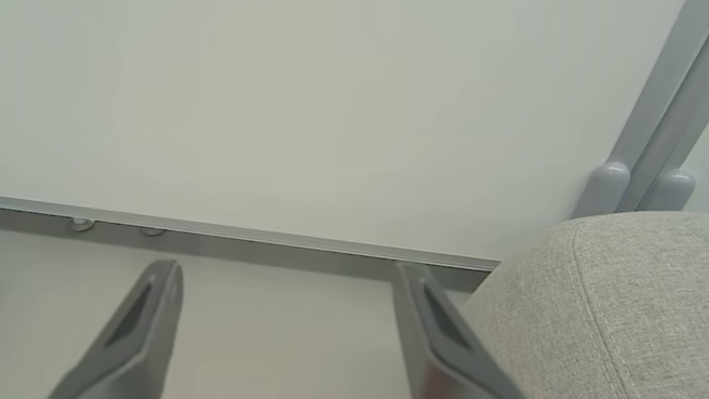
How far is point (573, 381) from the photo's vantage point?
0.270m

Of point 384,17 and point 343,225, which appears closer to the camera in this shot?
point 384,17

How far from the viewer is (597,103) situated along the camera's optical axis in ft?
1.914

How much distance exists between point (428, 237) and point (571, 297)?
377mm

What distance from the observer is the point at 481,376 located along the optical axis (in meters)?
0.080

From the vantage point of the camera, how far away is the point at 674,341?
0.865 feet

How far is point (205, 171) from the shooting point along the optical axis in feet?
2.077

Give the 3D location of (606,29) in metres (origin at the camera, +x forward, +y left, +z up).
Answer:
(0.541, -0.232, 0.157)

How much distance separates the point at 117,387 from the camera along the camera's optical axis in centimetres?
7.4

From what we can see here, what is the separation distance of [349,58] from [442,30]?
0.302 feet

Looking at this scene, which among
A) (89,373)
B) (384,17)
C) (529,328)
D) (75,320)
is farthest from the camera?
(75,320)

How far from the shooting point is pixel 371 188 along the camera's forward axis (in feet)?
2.111

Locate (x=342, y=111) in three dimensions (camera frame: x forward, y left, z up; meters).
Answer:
(0.587, 0.014, 0.094)

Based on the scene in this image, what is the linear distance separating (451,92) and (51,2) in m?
0.424

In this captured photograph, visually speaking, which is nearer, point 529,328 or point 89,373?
point 89,373

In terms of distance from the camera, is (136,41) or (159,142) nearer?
(136,41)

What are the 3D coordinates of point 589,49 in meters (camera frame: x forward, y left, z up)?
(0.552, -0.221, 0.142)

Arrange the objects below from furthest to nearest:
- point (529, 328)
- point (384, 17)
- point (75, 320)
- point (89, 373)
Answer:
point (75, 320) > point (384, 17) > point (529, 328) > point (89, 373)

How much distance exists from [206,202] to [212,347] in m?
0.182

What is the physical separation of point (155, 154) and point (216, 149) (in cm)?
7.8

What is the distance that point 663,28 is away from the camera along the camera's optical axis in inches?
21.35

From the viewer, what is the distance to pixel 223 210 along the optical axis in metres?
0.666

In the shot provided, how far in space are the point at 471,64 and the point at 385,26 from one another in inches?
3.74
